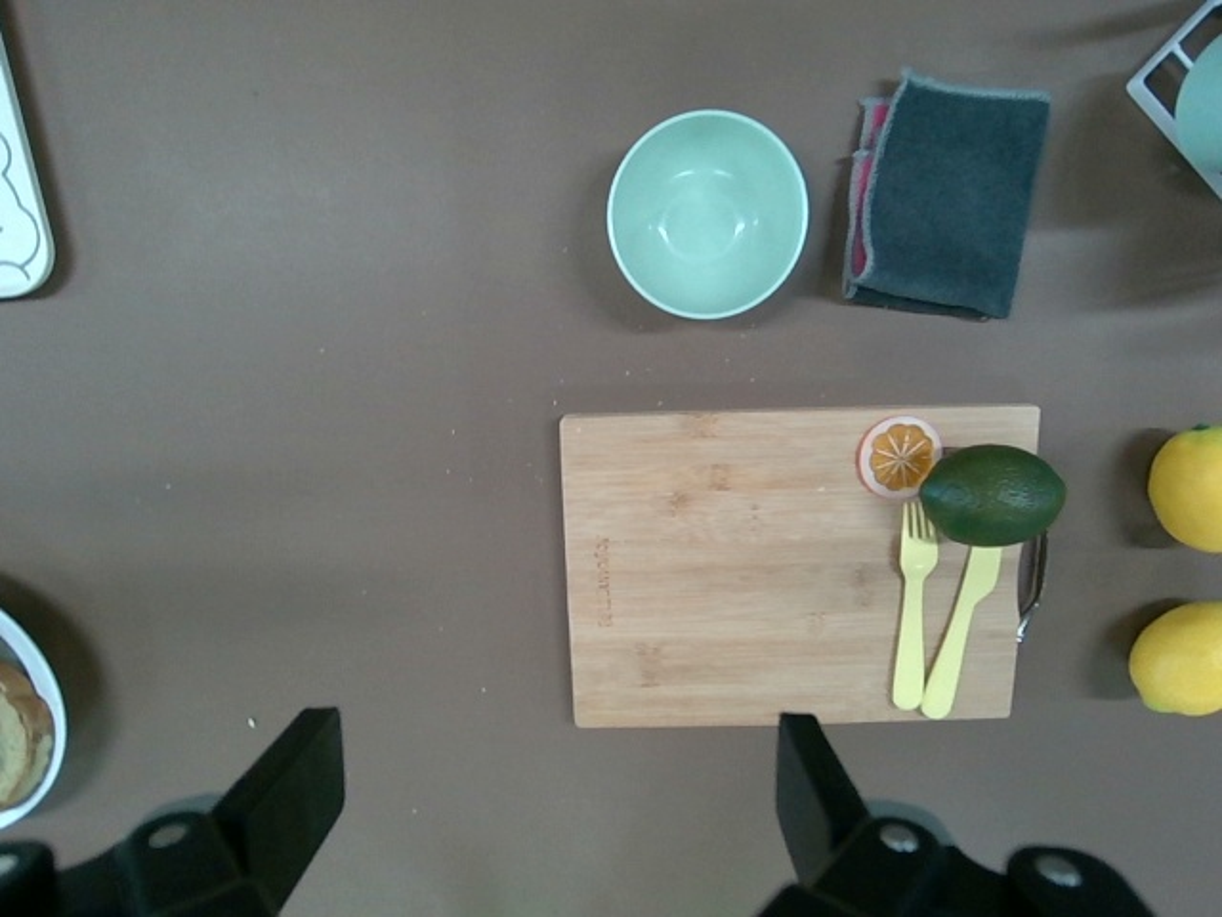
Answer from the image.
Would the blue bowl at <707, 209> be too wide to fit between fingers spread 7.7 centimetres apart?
Yes.
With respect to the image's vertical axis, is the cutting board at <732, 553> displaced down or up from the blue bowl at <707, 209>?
Down.
